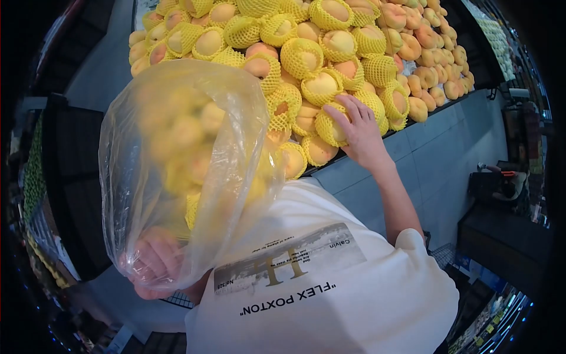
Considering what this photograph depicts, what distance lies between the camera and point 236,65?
30.3 centimetres

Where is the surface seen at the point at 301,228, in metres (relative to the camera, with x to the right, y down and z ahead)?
(0.027, 0.067, 0.252)

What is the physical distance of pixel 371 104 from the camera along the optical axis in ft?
1.10

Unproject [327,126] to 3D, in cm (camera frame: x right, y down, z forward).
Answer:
(8.9, -11.0, 34.4)

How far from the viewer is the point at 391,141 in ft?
4.53

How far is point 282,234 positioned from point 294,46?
33.5 centimetres

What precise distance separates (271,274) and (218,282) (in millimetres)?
82

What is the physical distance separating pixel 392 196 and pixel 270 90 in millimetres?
314

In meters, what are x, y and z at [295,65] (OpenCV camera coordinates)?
(0.026, -0.225, 0.299)

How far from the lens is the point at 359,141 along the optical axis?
0.32m

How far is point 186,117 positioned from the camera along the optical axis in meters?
0.39

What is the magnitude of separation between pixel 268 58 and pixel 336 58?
157mm

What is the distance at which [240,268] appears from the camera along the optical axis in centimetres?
21.5

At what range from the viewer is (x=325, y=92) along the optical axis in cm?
32.4

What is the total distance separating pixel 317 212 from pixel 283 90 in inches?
9.37

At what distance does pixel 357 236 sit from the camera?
21.1 centimetres

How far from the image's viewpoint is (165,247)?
0.15m
